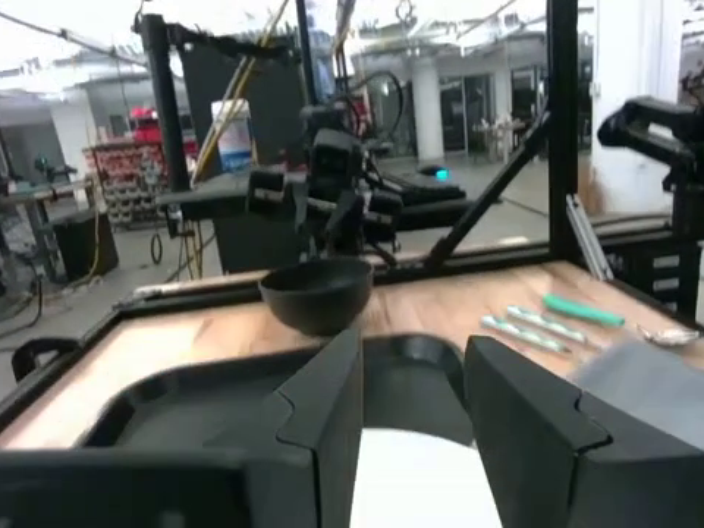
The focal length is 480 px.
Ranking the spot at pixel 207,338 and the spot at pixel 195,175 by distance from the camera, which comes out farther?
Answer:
the spot at pixel 195,175
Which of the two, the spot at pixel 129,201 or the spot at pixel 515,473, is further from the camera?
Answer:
the spot at pixel 129,201
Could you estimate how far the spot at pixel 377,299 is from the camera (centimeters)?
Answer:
71.0 centimeters
